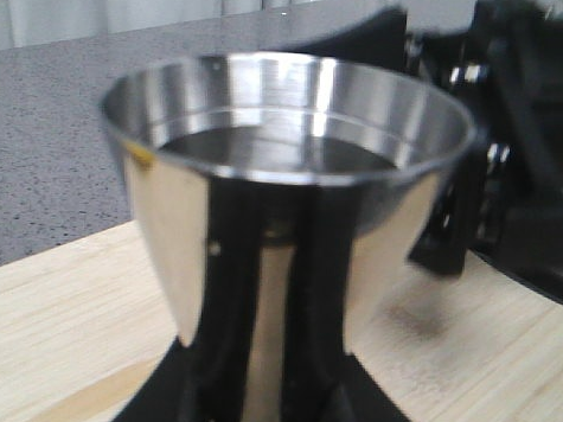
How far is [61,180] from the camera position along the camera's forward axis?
0.344 metres

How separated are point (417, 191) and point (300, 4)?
2.459ft

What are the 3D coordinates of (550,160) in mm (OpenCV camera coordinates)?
(75, -14, 167)

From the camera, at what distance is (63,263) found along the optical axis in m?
0.254

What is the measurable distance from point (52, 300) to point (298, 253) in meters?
0.200

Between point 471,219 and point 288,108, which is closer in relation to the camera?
point 288,108

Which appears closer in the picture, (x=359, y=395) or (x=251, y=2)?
(x=359, y=395)

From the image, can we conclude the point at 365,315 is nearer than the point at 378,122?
Yes

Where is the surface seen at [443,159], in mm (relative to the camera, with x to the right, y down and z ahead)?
(19, -6, 68)

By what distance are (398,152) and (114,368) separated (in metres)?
0.150

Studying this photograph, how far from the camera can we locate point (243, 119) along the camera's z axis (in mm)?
103

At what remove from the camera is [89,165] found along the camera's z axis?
36.3 centimetres

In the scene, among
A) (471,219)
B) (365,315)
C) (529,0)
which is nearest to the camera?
(365,315)

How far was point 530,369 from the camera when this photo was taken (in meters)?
0.229

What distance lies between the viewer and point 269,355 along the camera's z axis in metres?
0.073

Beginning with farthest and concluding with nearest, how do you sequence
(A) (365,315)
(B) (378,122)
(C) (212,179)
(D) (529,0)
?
(D) (529,0) → (B) (378,122) → (A) (365,315) → (C) (212,179)

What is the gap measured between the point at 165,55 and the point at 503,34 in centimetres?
40.9

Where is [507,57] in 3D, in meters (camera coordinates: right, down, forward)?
(0.074, -0.050, 0.194)

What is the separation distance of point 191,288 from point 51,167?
0.317 meters

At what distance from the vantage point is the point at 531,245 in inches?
6.57

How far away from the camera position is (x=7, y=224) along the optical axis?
0.996 ft

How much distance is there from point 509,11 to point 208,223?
0.568 ft

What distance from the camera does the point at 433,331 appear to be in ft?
0.793
